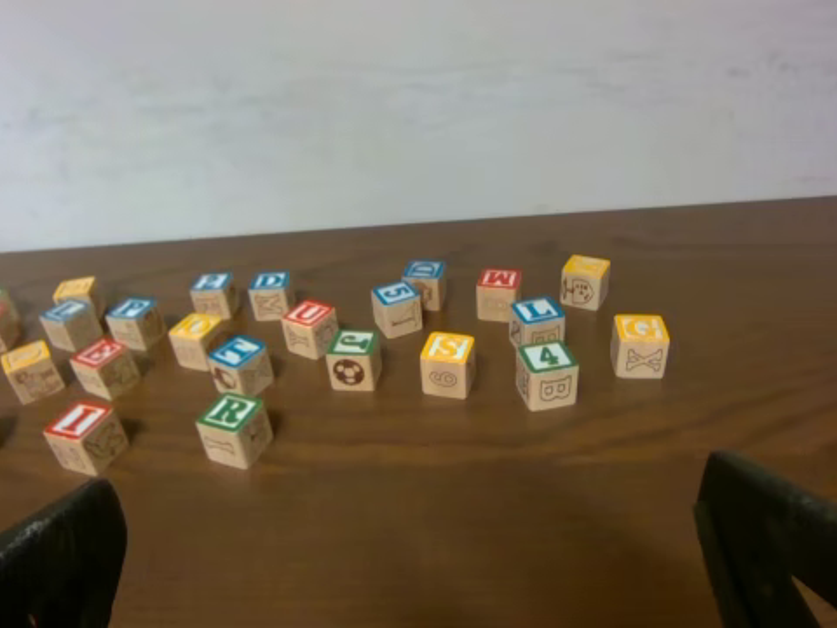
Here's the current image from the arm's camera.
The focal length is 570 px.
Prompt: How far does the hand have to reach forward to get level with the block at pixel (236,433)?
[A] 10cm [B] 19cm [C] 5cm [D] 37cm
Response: B

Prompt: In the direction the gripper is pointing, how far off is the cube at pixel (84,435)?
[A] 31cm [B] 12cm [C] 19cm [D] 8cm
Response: C

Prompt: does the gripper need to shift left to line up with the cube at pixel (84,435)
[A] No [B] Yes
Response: B

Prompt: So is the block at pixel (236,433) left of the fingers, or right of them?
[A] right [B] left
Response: B

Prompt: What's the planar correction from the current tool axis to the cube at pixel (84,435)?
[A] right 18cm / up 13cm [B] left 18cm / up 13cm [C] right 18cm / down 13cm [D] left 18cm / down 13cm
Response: D

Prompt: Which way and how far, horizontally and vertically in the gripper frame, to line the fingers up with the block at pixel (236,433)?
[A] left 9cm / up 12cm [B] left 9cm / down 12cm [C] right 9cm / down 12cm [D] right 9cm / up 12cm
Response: B

